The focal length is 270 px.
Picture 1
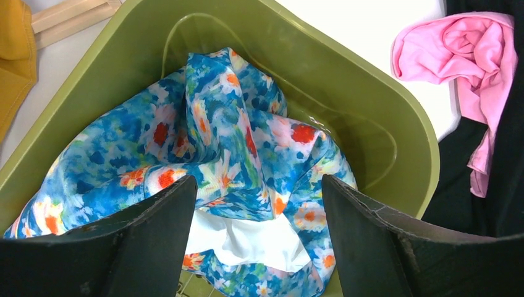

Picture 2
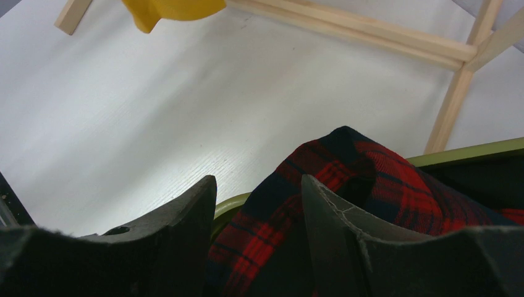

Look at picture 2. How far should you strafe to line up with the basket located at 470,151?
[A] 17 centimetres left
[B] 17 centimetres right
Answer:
[B]
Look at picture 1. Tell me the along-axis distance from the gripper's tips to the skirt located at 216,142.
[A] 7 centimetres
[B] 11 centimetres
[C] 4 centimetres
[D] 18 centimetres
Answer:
[C]
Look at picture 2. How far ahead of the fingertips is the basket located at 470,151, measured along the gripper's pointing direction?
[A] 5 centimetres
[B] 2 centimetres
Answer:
[A]
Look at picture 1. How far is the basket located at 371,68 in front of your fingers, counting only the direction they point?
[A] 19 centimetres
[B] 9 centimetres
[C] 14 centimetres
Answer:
[B]
